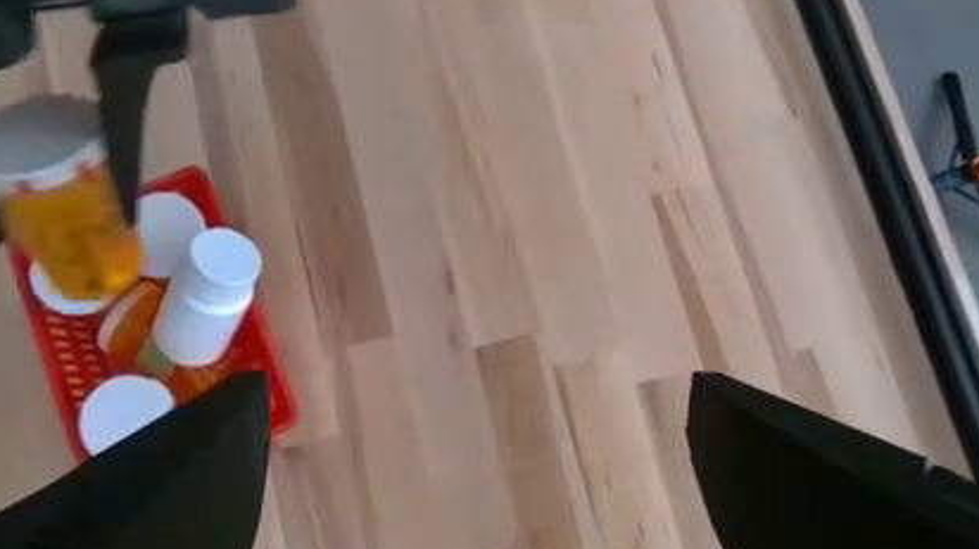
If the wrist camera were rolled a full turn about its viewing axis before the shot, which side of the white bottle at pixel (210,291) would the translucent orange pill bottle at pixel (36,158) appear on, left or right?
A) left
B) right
A
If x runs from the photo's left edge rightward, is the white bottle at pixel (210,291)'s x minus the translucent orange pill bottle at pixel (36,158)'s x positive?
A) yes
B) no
A
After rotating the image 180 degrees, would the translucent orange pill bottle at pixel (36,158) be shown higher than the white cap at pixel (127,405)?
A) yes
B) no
B
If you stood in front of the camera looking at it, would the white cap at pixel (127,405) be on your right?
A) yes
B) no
A
